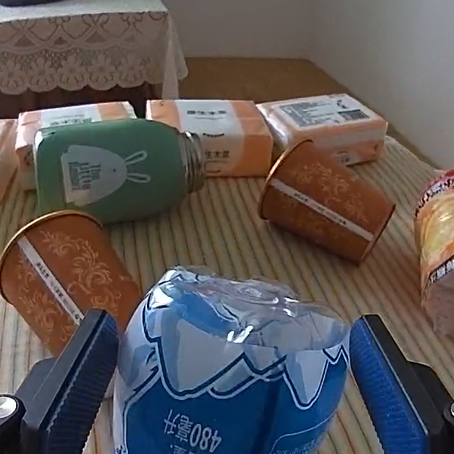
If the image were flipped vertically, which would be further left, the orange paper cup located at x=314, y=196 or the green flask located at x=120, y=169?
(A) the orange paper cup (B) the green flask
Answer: B
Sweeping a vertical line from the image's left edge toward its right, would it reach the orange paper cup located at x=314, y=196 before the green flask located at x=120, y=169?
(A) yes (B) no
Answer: B
